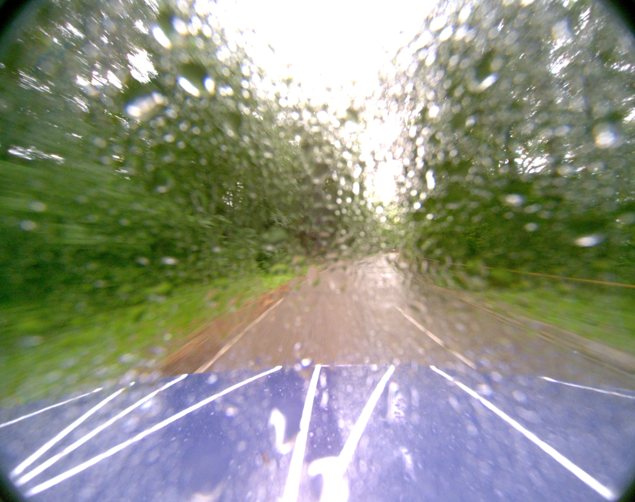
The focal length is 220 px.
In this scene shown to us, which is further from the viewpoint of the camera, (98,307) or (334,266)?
(334,266)

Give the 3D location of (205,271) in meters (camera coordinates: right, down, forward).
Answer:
(-5.00, 0.79, 9.84)

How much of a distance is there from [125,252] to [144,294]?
1203 millimetres

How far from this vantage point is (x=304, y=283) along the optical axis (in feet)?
37.2

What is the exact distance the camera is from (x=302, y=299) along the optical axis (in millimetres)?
7809

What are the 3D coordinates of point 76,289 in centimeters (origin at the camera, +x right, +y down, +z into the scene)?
(-499, 75, 459)

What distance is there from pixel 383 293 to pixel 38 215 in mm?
8531

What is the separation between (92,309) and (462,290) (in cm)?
1174

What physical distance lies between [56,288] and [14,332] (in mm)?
1020

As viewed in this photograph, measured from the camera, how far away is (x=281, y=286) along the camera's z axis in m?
10.1

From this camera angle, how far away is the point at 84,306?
4.79 m

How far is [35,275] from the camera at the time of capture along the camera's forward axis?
13.0 feet

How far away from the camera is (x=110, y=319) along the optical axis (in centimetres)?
532

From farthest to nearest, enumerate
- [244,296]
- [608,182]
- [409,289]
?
[608,182] → [409,289] → [244,296]

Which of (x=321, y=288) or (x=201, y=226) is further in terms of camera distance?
(x=321, y=288)

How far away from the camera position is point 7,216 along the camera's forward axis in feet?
9.78

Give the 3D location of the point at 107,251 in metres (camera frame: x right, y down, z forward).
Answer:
(-4.75, -0.04, 5.02)

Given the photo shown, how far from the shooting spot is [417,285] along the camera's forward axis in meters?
10.2

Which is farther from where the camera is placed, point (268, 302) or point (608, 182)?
point (608, 182)

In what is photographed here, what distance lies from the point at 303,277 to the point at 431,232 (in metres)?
17.4

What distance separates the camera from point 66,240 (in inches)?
143

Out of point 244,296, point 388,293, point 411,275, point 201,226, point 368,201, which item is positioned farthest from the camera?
point 368,201

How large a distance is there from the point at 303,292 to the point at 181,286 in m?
4.42
